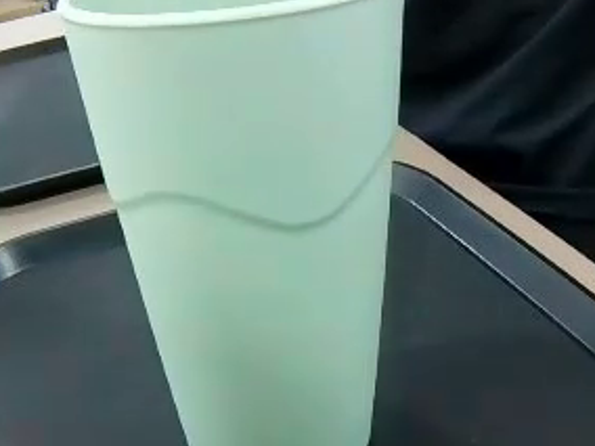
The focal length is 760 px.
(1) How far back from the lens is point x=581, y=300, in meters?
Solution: Close to 0.301 meters.
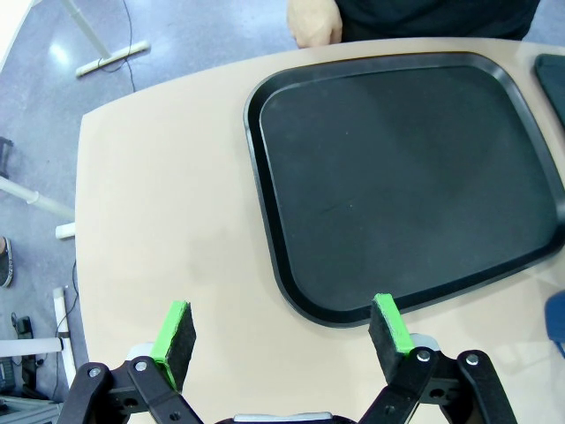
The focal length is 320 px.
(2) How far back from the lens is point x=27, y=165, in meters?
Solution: Close to 1.385 meters.
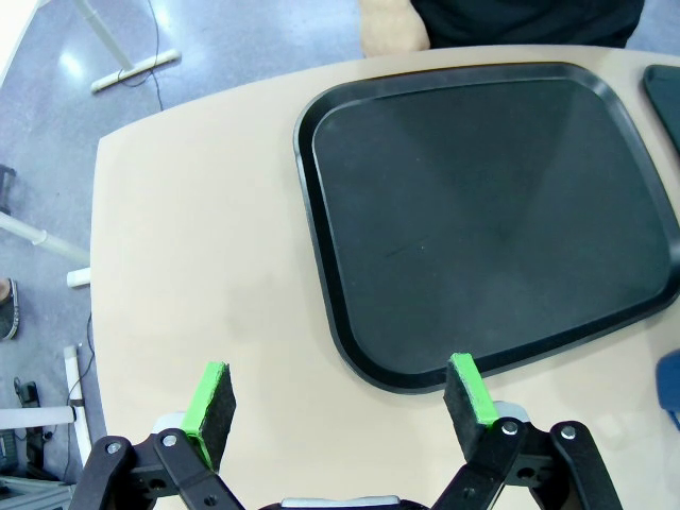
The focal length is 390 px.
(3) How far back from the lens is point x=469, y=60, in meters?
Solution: Close to 0.340 meters.
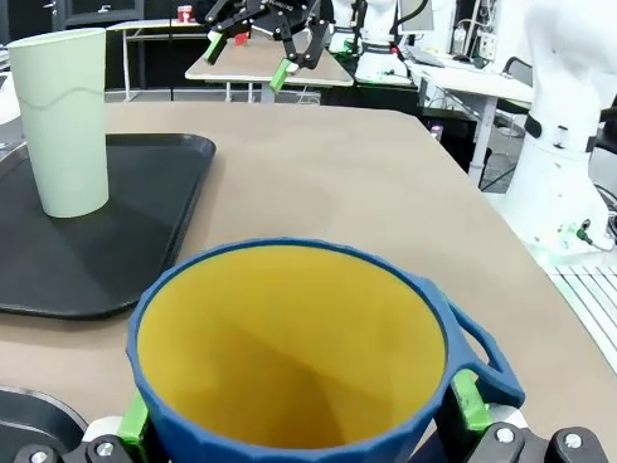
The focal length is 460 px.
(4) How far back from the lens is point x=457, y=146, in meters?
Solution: Close to 2.558 meters.
